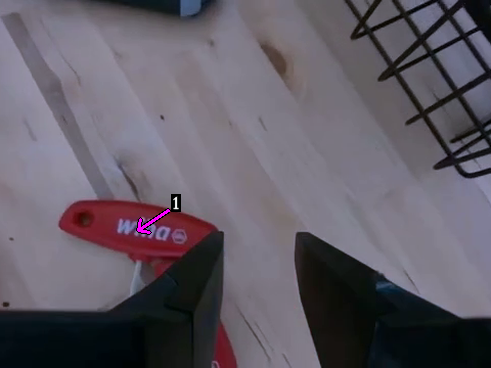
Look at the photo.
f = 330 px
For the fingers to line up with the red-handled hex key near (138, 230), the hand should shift 5.3 cm left.
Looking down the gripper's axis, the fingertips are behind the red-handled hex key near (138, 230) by 4.3 cm.
